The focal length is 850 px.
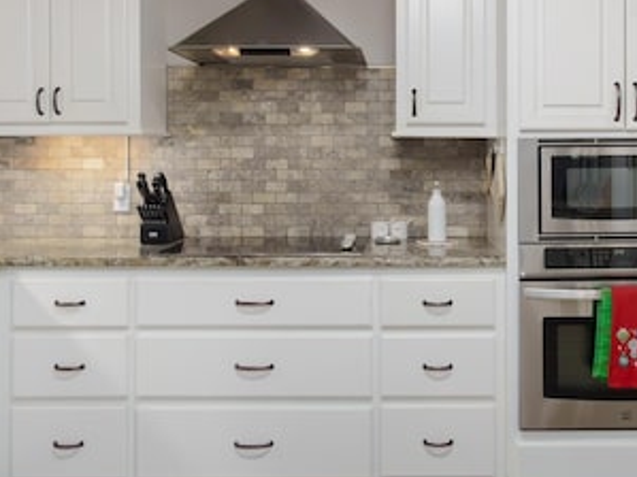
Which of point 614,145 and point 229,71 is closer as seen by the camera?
point 614,145

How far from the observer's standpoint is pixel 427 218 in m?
3.66

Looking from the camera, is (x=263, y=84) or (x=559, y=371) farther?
(x=263, y=84)

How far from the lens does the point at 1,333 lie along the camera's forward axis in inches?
126

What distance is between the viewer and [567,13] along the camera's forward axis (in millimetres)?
2880

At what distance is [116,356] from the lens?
10.4 ft

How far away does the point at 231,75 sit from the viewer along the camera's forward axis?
3.72 m

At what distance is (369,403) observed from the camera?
10.2 feet

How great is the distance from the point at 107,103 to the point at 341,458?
1.65m

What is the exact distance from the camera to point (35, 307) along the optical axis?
3.20 metres

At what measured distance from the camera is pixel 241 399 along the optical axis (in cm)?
315

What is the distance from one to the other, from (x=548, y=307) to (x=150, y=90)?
1824 millimetres

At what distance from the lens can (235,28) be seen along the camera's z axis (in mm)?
3282

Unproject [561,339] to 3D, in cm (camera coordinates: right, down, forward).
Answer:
(86, 36, 298)

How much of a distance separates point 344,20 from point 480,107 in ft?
2.64

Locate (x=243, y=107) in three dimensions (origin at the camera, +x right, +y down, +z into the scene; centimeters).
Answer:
(-32, -57, 372)

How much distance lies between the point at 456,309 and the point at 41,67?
1889 millimetres

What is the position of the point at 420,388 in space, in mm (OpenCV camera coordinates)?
(370, 534, 3079)

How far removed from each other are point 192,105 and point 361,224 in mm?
899

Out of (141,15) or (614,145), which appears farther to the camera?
(141,15)

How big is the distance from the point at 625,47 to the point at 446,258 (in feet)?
3.22
